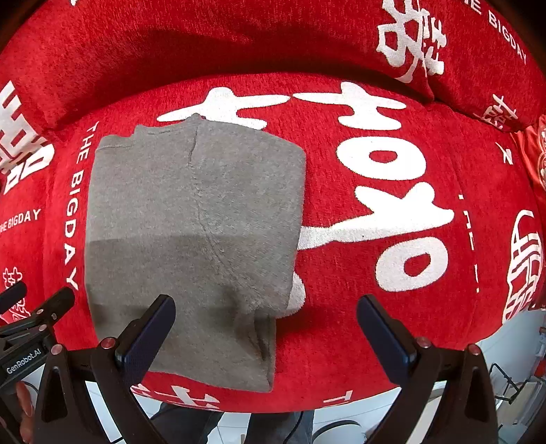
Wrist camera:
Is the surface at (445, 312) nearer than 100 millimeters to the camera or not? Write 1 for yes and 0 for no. 0
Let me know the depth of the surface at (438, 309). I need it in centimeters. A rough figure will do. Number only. 19
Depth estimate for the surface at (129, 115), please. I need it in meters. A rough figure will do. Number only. 0.26
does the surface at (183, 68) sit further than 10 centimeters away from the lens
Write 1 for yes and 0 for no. 1
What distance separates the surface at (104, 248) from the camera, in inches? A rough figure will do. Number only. 7
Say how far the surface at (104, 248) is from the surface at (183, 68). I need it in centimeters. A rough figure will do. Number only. 27
